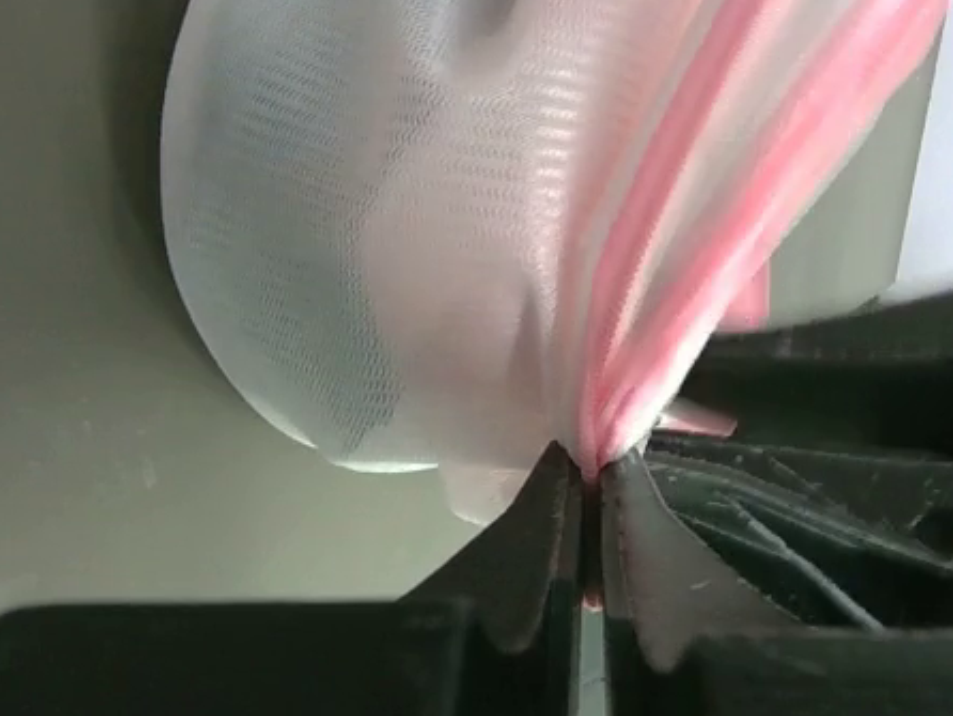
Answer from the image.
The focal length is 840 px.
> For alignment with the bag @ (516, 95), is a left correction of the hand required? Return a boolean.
true
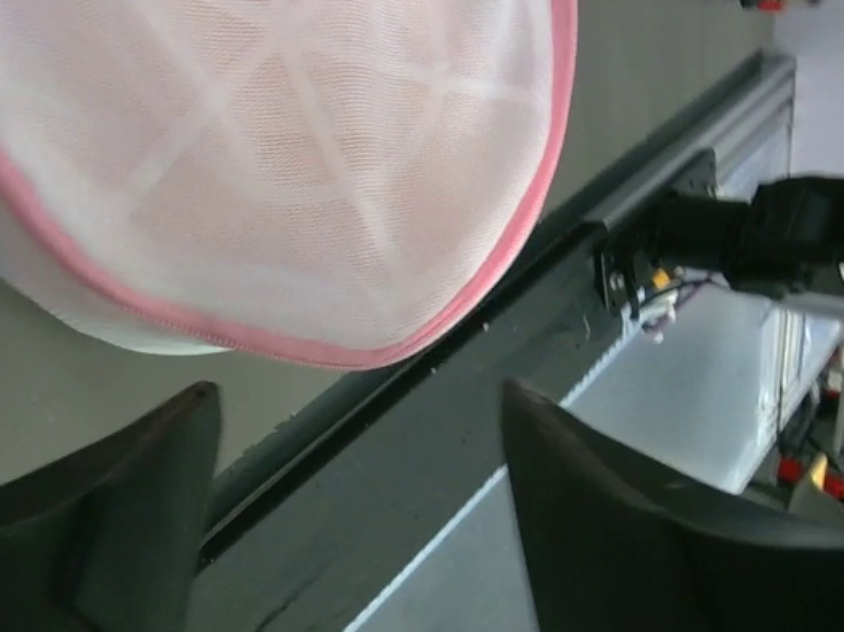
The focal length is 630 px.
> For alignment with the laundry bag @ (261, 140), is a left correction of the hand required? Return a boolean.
true
